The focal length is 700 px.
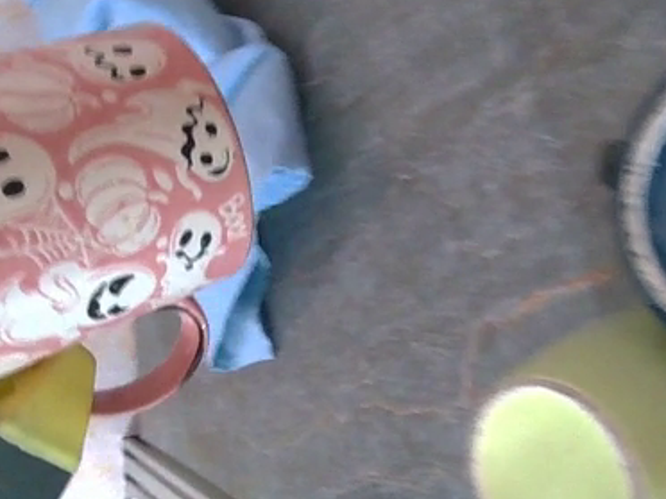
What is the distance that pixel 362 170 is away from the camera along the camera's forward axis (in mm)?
409

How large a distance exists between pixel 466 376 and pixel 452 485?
6.1 cm

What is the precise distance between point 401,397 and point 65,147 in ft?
0.859

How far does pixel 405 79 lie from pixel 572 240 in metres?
0.133

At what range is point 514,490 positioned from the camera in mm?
194

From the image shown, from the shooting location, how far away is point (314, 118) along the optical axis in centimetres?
44.7

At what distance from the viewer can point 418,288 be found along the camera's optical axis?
0.374 metres

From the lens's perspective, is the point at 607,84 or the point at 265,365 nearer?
the point at 607,84

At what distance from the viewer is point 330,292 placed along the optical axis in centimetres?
44.2

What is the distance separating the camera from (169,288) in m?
0.208

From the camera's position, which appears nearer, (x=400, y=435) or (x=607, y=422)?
(x=607, y=422)

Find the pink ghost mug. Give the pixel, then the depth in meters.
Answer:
[15, 199], 0.168 meters

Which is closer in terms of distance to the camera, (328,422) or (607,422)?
(607,422)

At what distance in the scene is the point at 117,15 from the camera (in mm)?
460

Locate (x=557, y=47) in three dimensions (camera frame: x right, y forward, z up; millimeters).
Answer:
(94, 295, 85)

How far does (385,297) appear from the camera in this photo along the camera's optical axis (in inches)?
15.59

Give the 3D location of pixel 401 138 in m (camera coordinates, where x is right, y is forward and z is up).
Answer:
(0.037, 0.379, 0.059)

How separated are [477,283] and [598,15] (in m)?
0.130
